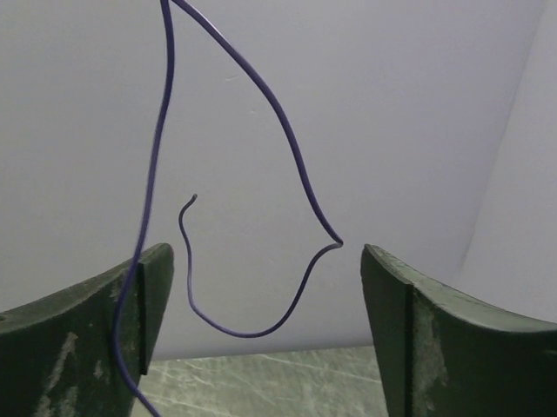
Question: Say which is nearer to the lens: pixel (39,269) or pixel (127,385).
Answer: pixel (127,385)

Question: In this picture, how far from the camera is pixel (493,59)?
Answer: around 567 mm

Question: Give an estimate of the distance between pixel (391,261) and pixel (493,59).
Answer: around 589 mm

Question: Tell me which of pixel (315,271) and pixel (191,79) is more distant from the lens.
Answer: pixel (315,271)

